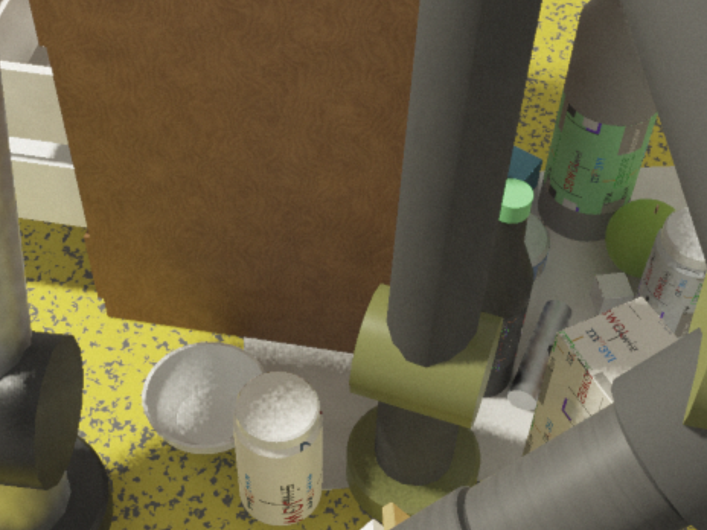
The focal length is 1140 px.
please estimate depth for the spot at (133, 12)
77.7 cm.
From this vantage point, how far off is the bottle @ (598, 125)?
101.8 cm.
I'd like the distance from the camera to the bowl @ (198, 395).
99.6 cm.
